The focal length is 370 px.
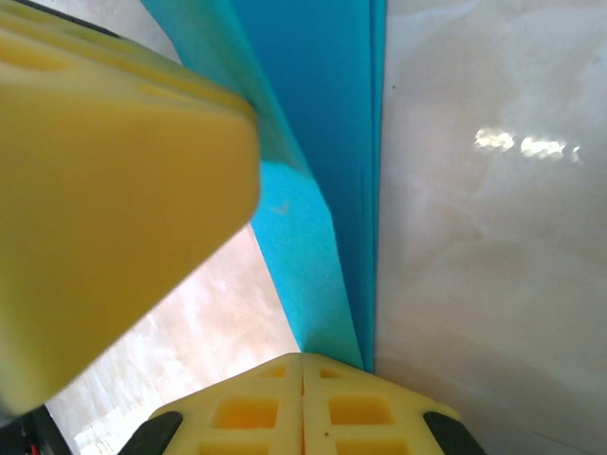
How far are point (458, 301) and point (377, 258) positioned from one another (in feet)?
0.055

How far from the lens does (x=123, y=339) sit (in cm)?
17.6

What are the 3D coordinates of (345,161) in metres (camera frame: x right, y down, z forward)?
(0.008, -0.013, 0.071)

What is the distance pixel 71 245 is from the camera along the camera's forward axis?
1.34 inches

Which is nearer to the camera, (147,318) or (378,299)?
(378,299)

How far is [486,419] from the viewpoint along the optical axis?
0.214ft

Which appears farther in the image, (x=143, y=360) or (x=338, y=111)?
(x=143, y=360)

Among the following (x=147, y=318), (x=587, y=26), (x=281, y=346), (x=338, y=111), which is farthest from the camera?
(x=147, y=318)

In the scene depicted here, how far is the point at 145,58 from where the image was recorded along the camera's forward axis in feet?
0.200

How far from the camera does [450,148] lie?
61mm

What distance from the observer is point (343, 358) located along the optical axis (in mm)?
84

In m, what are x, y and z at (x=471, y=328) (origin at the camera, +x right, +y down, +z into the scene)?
(0.029, 0.017, 0.064)

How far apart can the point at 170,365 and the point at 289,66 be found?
0.125 m

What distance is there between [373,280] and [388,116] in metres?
0.032

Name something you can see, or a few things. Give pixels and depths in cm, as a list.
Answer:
- narrow strip (313, 114): 7.1 cm

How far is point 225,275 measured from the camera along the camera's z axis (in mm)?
110

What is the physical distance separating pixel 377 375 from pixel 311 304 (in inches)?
0.82

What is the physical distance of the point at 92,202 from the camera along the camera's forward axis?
0.035m
